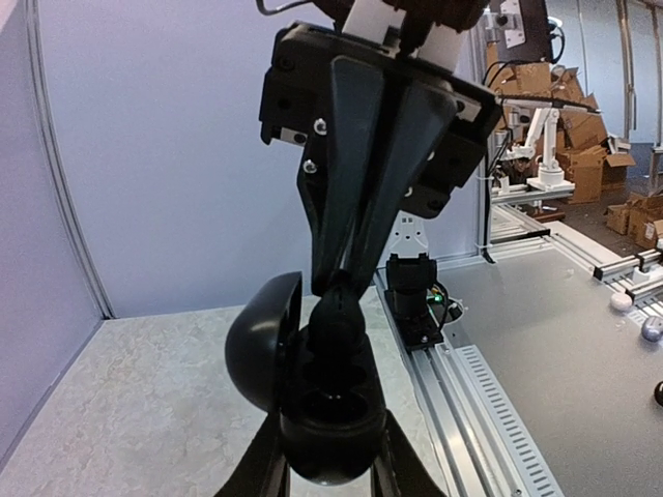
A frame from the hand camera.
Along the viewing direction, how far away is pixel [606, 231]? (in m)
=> about 2.435m
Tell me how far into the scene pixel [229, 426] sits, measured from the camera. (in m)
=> about 0.460m
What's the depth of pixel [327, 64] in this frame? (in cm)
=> about 12.1cm
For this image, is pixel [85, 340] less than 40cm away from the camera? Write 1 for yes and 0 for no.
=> 0
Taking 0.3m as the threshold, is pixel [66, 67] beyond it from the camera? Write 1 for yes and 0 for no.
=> 1
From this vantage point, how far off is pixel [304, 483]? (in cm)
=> about 36.3cm
